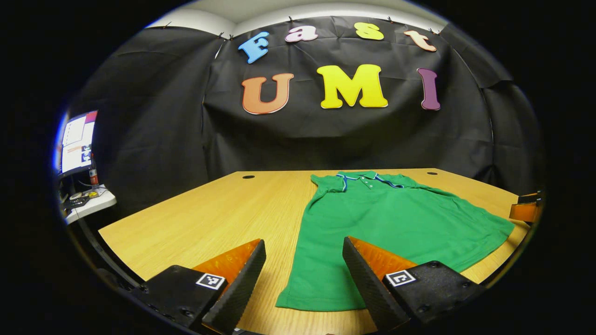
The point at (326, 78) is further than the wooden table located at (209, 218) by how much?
Approximately 37 centimeters
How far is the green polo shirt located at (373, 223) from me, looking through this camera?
Approximately 23 centimeters
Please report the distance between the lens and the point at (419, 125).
Approximately 56 centimeters
